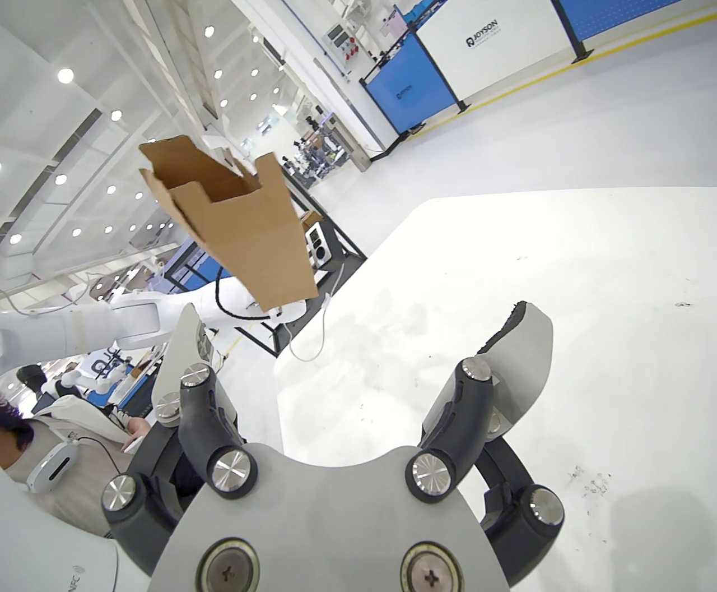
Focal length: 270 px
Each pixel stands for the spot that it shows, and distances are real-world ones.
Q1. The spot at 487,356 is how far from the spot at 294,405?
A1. about 50.4 centimeters

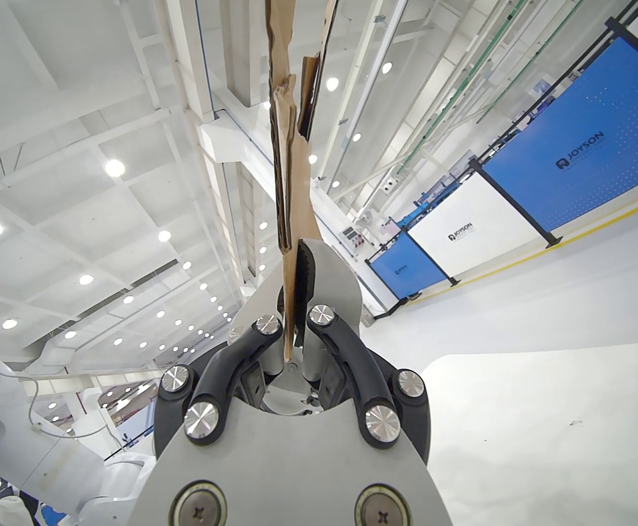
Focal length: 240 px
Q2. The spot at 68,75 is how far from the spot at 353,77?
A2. about 367.7 centimeters

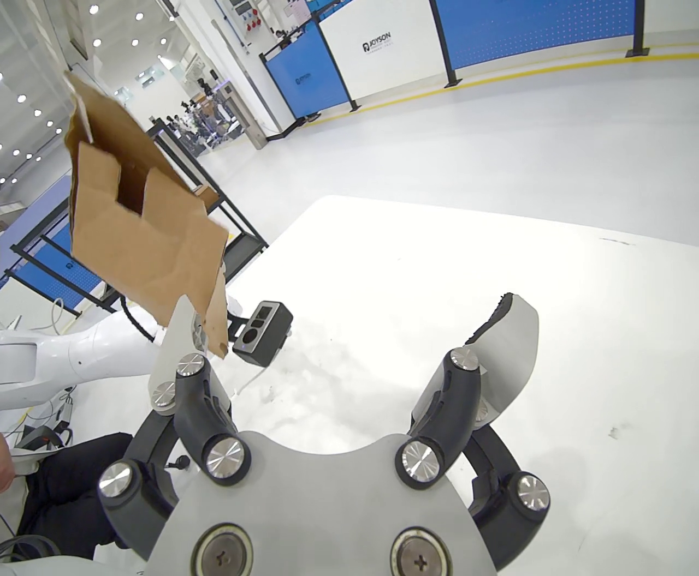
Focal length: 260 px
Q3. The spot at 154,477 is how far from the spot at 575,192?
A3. about 167.2 centimeters

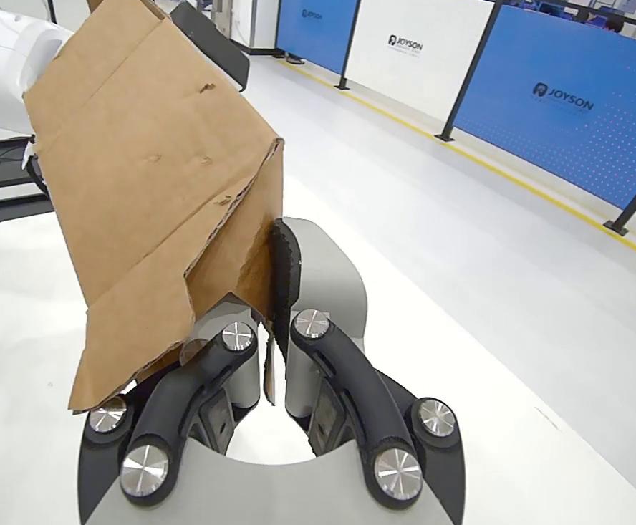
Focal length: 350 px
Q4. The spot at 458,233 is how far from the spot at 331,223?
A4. about 155.1 centimeters

